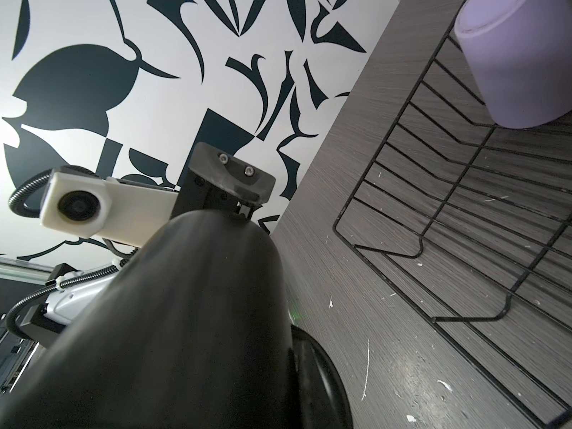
i need the depth for pixel column 256, row 20
[millimeters] Digits only. -> 549
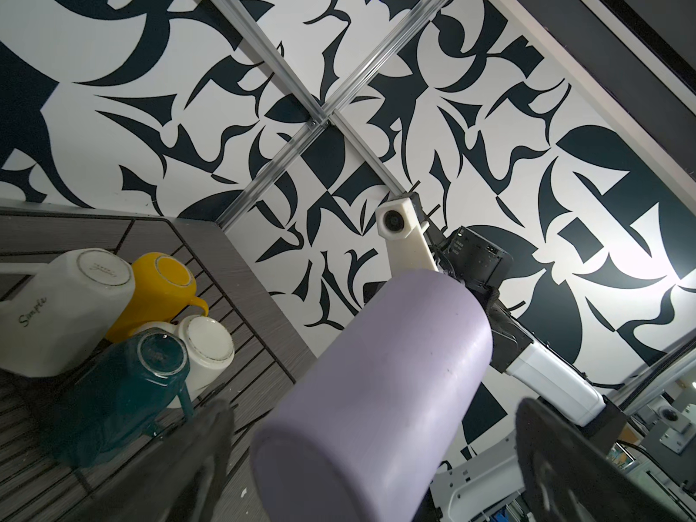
i need the depth for pixel column 252, row 318
[millimeters] Digits only. -> 703
